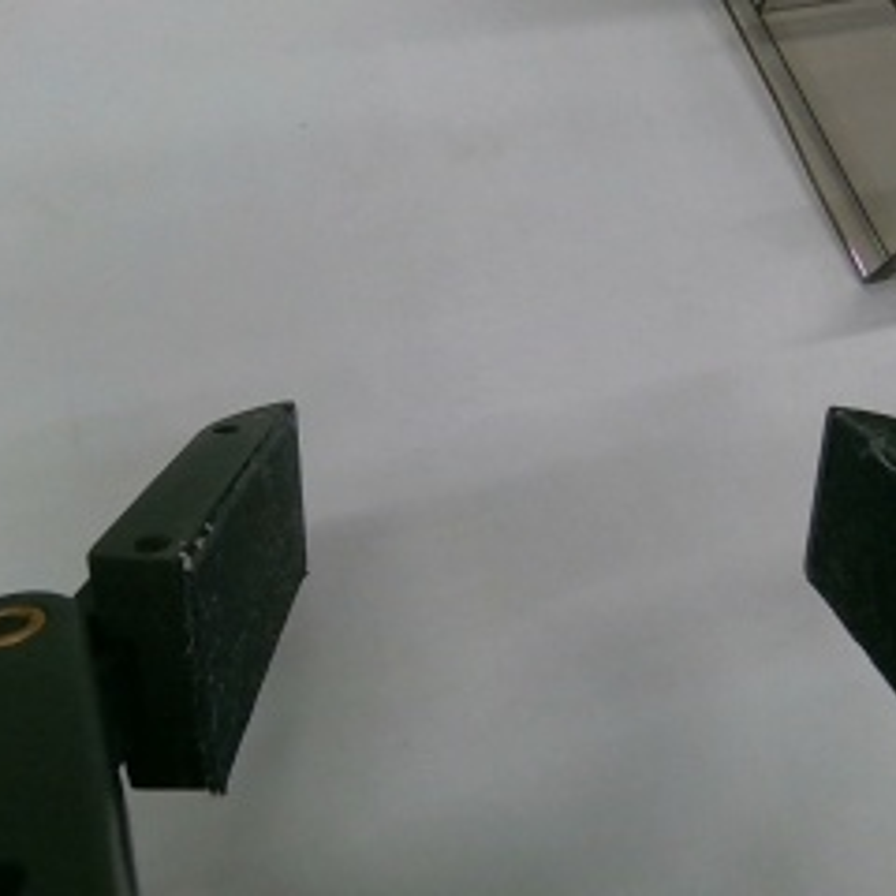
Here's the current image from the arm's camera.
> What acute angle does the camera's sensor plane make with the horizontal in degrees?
22°
